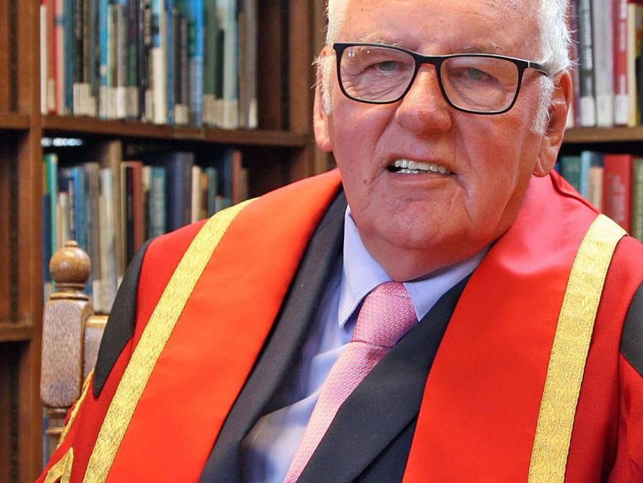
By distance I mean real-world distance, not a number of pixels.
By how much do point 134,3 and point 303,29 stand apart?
20.2 inches

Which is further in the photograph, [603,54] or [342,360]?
[603,54]

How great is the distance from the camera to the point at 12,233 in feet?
10.0

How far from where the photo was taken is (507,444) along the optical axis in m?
1.41

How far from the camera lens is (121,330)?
5.45 feet

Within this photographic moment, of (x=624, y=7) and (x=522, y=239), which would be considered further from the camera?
(x=624, y=7)

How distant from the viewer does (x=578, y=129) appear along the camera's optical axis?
3140 mm

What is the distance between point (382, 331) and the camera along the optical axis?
5.06ft

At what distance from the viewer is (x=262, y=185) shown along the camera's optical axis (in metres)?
3.66

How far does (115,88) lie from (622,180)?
1.12 meters

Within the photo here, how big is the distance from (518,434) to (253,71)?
220cm

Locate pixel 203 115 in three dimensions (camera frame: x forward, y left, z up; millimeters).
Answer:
(3413, 273, 293)

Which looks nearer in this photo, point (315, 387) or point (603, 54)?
point (315, 387)

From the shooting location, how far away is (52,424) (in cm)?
230

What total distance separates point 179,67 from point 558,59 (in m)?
1.89

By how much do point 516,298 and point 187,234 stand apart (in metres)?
0.45

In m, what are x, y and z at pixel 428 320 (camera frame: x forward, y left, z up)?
(1.52, -0.11, -0.08)

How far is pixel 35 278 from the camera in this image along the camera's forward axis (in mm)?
3026

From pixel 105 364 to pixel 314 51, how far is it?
6.74 feet

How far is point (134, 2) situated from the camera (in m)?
3.26

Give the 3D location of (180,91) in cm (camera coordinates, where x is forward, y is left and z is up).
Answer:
(338, 32, 34)
